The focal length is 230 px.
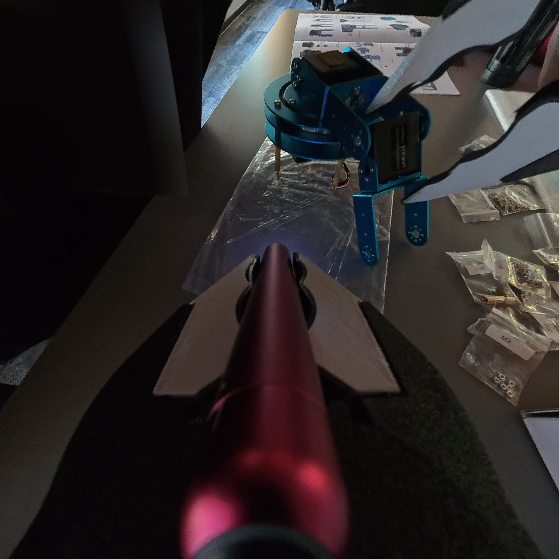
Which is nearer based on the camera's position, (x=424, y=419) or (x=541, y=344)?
(x=424, y=419)

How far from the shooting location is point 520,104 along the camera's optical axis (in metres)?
0.361

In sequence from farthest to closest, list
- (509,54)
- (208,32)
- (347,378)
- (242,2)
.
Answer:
(242,2) > (509,54) > (208,32) > (347,378)

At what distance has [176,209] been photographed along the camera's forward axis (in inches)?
10.19

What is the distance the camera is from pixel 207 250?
0.230 meters

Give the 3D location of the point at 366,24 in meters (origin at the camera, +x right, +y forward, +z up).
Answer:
(0.196, 0.525, 0.572)

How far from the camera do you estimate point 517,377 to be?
17.1 cm

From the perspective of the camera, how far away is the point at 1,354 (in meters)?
0.239

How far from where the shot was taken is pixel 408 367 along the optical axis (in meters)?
0.069

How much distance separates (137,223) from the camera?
248mm

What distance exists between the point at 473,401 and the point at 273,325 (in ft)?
0.614

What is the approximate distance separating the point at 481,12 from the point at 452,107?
1.087 ft

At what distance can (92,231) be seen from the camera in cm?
22.2

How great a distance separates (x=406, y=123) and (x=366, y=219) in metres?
0.071

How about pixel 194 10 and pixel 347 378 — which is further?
pixel 194 10

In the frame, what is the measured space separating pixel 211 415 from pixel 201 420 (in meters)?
0.012

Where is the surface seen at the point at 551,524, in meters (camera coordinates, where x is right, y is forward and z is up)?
(0.154, 0.133, -0.138)
